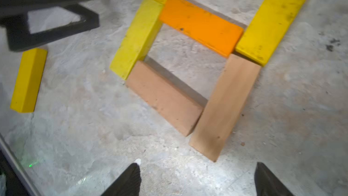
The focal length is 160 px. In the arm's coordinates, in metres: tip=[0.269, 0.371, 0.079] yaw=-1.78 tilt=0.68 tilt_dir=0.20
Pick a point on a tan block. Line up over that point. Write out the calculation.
Tan block: at (224, 107)
Where the gripper would land: (212, 148)
Offset right in the image ~ 0.011 m
Offset up in the image ~ 0.035 m
Image right, in the arm's axes = (cos(yaw), sin(yaw)) = (cos(-1.78), sin(-1.78)) = (-0.208, -0.978)
Image up, in the arm's axes = (-sin(yaw), cos(yaw)) = (0.978, -0.208)
Move = offset right * image right + offset up * image up = 0.011 * (-0.208, -0.978) + 0.035 * (0.978, -0.208) = (0.032, -0.018) m
Target = tip + move = (0.269, 0.371) + (0.032, -0.018) = (0.301, 0.353) m
Length of the move = sqrt(0.032**2 + (-0.018)**2) = 0.037 m
Lined up before moving (within 0.02 m)? 0.037 >= 0.02, so no
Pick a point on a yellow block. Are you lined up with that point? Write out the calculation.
Yellow block: at (277, 12)
Where the gripper would land: (212, 148)
Offset right in the image ~ 0.060 m
Offset up in the image ~ 0.113 m
Image right, in the arm's axes = (cos(yaw), sin(yaw)) = (cos(-1.78), sin(-1.78)) = (-0.208, -0.978)
Image up, in the arm's axes = (-sin(yaw), cos(yaw)) = (0.978, -0.208)
Move = offset right * image right + offset up * image up = 0.060 * (-0.208, -0.978) + 0.113 * (0.978, -0.208) = (0.098, -0.082) m
Target = tip + move = (0.269, 0.371) + (0.098, -0.082) = (0.367, 0.289) m
Length of the move = sqrt(0.098**2 + (-0.082)**2) = 0.128 m
Lined up (within 0.02 m)? 0.128 >= 0.02, so no
